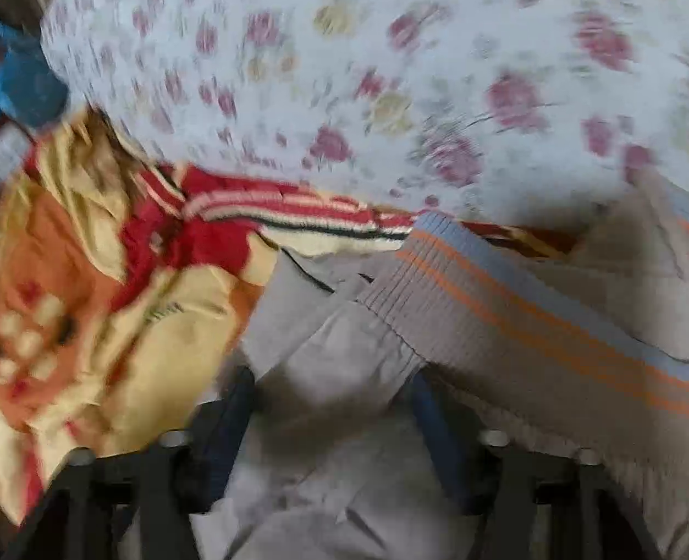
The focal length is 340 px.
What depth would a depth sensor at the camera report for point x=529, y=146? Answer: Roughly 0.139 meters
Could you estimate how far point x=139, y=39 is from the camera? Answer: Roughly 0.234 meters
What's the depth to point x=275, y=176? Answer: Roughly 0.248 meters
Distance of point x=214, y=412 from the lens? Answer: Roughly 0.088 meters
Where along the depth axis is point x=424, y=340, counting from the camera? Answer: Roughly 0.120 meters
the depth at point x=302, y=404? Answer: Roughly 0.121 meters
